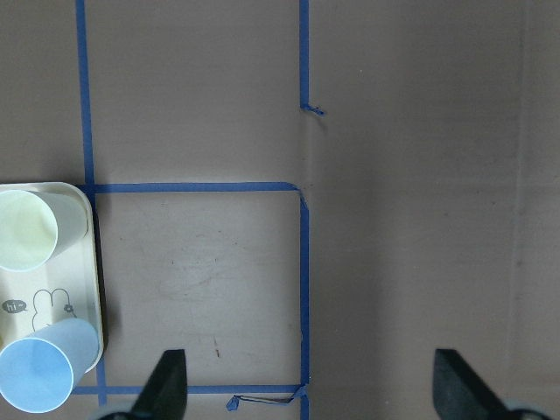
If the gripper moved left, as seen from its wrist camera, would that carry it toward the blue cup at 39,373?
Answer: Yes
For a person standing where the camera is and facing the same way, which hand, left or right, is nearer to the blue cup at 39,373?
Answer: Left
